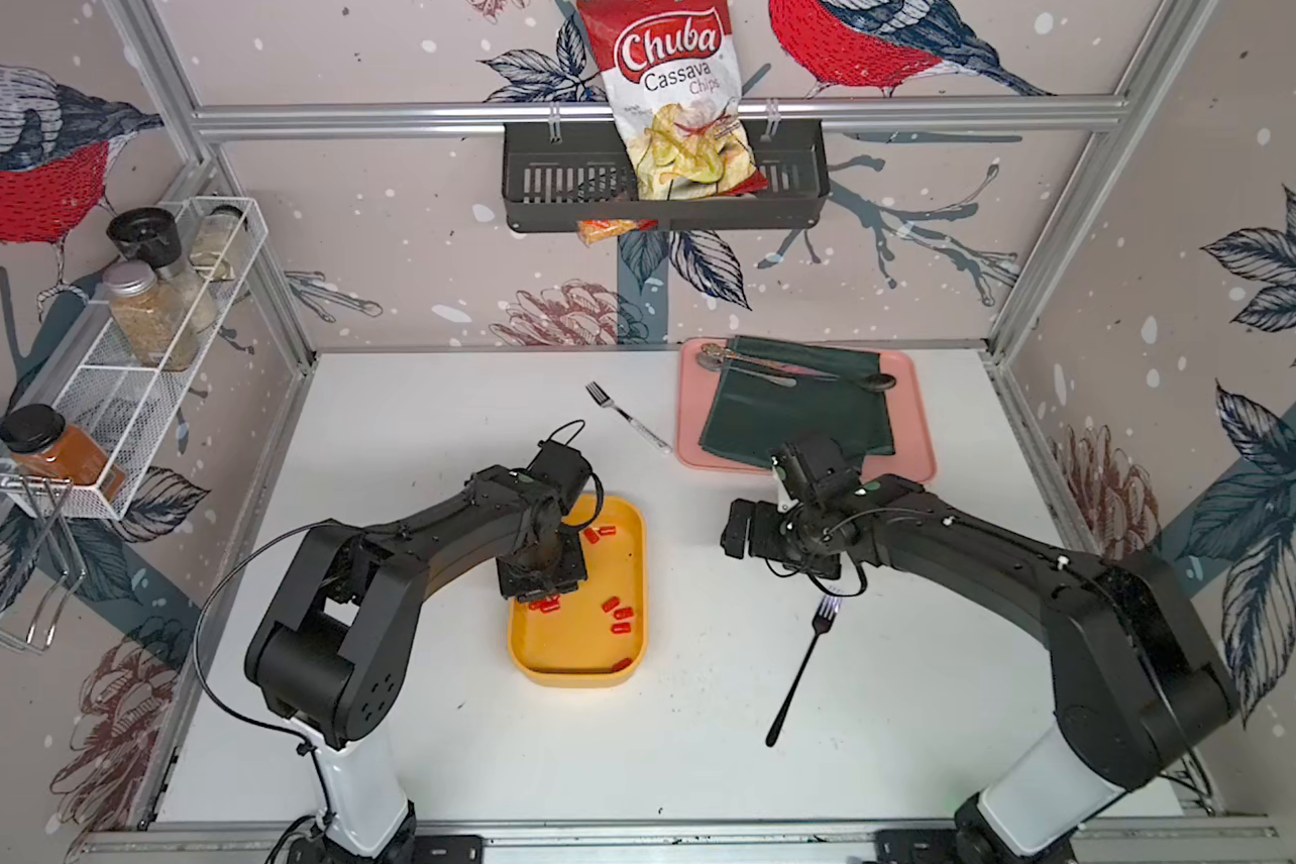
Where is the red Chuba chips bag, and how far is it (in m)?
(668, 50), 0.830 m
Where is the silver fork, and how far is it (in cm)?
(662, 444), 110.1 cm
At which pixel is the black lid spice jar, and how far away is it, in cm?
(149, 233), 74.8 cm
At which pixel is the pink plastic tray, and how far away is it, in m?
(910, 461), 1.079 m
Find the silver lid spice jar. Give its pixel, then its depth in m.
(144, 307), 0.722 m
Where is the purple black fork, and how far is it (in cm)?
(828, 610), 92.8 cm
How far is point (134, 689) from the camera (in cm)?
85.6
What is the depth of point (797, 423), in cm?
113.7
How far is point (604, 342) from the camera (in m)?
1.263
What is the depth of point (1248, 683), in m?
0.801
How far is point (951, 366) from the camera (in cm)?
120.7
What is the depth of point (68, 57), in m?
0.780
